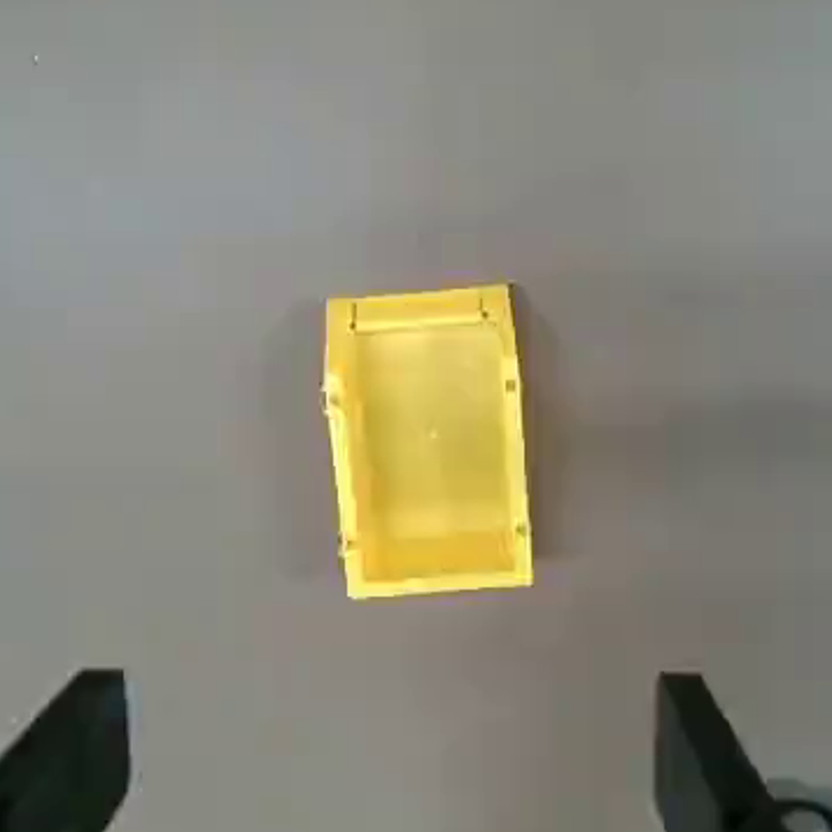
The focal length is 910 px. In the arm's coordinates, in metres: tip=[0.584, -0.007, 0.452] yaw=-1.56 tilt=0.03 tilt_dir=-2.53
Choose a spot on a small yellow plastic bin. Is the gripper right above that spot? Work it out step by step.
Small yellow plastic bin: at (422, 364)
Going straight down, the gripper lands at: (431, 369)
Offset right in the picture ≈ -0.006 m
Offset up in the picture ≈ 0.003 m
Picture right, in the arm's axes = (cos(yaw), sin(yaw)) = (cos(-1.56), sin(-1.56)) = (0.011, -1.000)
Picture up, in the arm's axes = (-sin(yaw), cos(yaw)) = (1.000, 0.011)
Move = offset right × picture right + offset up × picture up = -0.006 × (0.011, -1.000) + 0.003 × (1.000, 0.011) = (0.003, 0.006) m
New position = tip + move = (0.584, -0.007) + (0.003, 0.006) = (0.587, -0.001) m
Distance to move = √(0.003² + 0.006²) = 0.007 m
Lined up (within 0.02 m)? 0.007 < 0.02, so yes
